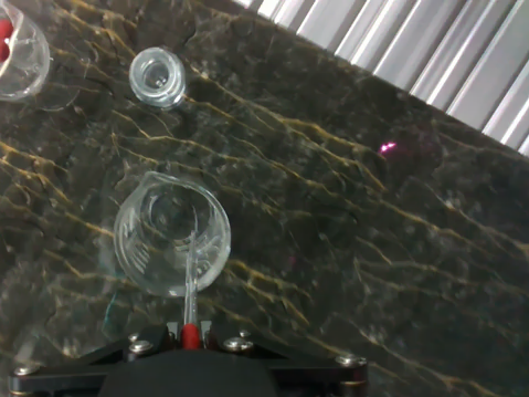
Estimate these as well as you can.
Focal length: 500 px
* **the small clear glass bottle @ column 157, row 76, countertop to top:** 7.7 cm
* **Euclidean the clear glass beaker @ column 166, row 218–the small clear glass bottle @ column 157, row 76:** 13.2 cm
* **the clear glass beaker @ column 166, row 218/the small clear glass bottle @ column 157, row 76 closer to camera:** the small clear glass bottle
